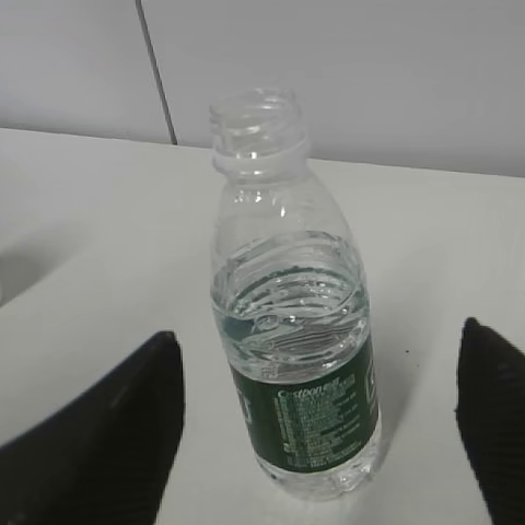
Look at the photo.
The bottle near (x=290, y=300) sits 3 inches from the gripper's fingertips.
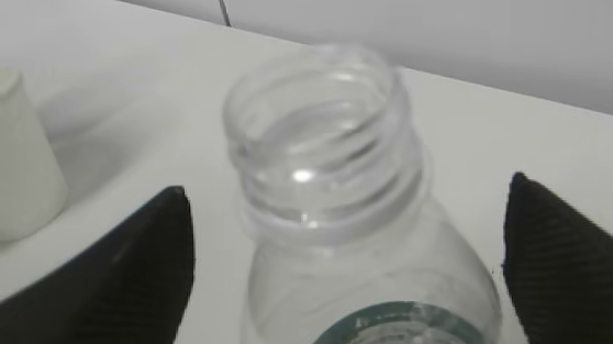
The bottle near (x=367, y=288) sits 6 inches from the gripper's fingertips.
